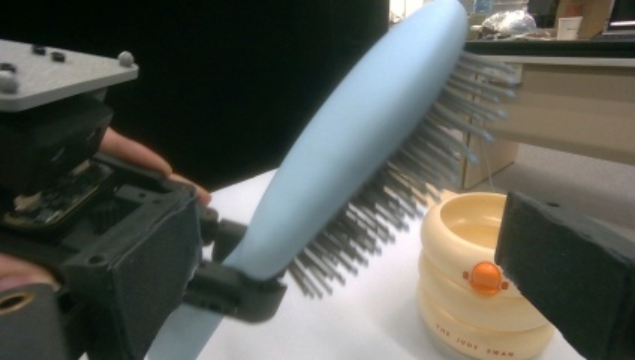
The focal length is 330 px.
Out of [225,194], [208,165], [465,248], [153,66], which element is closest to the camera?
[465,248]

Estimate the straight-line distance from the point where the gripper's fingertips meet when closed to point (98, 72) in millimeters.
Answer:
109

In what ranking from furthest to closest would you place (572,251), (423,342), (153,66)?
(153,66), (423,342), (572,251)

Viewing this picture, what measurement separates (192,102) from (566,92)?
1.493m

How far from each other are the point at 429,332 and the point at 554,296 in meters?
0.226

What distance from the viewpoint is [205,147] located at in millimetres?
1251

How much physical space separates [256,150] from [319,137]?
133.8 cm

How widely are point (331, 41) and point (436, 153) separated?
4.846 ft

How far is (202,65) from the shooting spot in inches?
45.42

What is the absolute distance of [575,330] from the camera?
0.231 ft

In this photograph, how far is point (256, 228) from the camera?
0.119 metres

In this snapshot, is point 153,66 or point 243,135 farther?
point 243,135

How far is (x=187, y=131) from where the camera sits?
46.53 inches

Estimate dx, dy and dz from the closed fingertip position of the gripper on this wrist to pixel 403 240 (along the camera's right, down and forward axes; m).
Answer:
(0.095, 0.067, 0.279)

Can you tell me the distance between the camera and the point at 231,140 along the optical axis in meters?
1.316

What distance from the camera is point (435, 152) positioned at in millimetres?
117

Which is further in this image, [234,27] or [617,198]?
[617,198]

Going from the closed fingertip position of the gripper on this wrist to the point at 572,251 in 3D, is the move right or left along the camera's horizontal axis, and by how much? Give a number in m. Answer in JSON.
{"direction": "right", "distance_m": 0.047}

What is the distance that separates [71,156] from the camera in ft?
0.462

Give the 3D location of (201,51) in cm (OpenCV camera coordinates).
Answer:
(-40.6, -44.9, 114.0)

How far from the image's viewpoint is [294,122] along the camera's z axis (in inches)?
59.24

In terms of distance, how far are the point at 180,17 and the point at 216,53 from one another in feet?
0.517

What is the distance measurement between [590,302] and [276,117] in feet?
4.642

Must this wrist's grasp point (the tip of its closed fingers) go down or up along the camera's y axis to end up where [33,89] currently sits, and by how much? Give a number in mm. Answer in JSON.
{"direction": "up", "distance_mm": 37}

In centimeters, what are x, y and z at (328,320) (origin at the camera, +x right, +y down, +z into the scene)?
(1.1, 12.6, 29.3)

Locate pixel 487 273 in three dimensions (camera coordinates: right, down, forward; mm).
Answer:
(107, 59, 204)

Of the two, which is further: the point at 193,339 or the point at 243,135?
the point at 243,135
